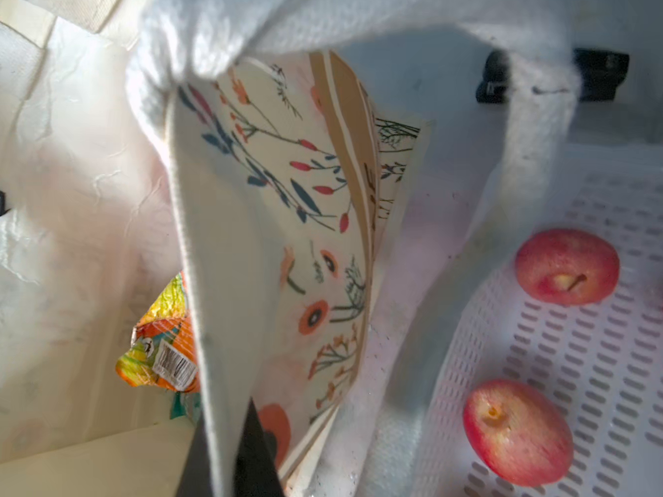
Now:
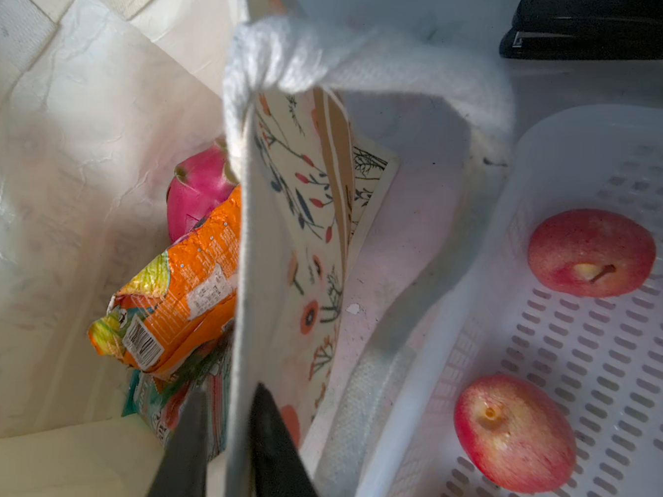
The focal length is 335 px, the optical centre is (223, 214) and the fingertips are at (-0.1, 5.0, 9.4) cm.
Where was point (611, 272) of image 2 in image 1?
[583, 281]
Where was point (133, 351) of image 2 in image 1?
[166, 376]
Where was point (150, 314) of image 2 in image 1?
[176, 335]
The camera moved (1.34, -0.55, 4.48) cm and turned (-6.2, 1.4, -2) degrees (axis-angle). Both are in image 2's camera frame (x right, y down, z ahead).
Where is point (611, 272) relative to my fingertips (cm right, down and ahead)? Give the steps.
In image 1: (583, 281)
Lens distortion: small
Without the rotation = (583, 281) rotated by (6.2, -1.4, 2) degrees = (558, 255)
Disparity in x = 558 − 611 = -53 px
Pixels from centre = 558 − 223 = 335 px
Depth = (focal length × move right − pixels from centre × move ahead) / disparity = (335 × 1.34 − 335 × 4.48) / (-53) = (448.9 − 1500.8) / (-53) = -1051.9 / (-53) = 19.8 cm
Right of the camera ≈ 23.0 cm
Down from the camera ≈ 3.1 cm
From the fingertips = (right, down, depth) − fingertips = (23.0, 3.1, 19.8) − (-0.1, 5.0, 9.4) = (23.1, -1.9, 10.4) cm
If I closed now, would that point be between the fingertips? no
